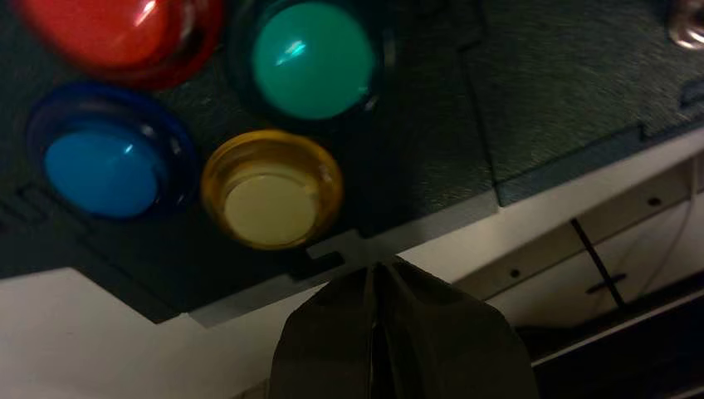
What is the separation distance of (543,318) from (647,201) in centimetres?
17.0

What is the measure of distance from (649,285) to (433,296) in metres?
0.44

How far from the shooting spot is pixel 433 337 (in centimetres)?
7.3

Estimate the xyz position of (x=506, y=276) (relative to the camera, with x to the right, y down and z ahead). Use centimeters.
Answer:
(16.6, 8.1, 38.3)

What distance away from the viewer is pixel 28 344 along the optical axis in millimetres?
253

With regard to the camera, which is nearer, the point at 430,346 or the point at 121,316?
the point at 430,346

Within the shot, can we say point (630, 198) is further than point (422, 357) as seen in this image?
Yes

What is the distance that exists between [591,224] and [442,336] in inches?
13.90

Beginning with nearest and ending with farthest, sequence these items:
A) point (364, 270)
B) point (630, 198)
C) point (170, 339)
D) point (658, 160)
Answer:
point (364, 270)
point (658, 160)
point (170, 339)
point (630, 198)

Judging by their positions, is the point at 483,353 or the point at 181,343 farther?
the point at 181,343

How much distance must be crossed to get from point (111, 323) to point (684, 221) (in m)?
0.51

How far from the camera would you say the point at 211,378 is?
0.983ft

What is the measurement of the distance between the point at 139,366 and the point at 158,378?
0.068ft

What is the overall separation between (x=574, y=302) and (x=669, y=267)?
0.331 ft

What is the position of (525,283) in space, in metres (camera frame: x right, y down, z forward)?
(0.189, 0.090, 0.388)

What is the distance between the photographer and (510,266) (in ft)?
1.23

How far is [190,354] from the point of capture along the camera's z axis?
277 mm

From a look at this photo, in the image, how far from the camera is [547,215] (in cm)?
22.6

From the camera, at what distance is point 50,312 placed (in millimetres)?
235

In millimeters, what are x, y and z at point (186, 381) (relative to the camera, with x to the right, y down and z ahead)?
(-138, 151, 298)

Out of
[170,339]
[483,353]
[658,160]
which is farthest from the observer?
[170,339]

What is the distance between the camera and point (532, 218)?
0.23 meters

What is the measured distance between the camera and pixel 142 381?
29.3cm
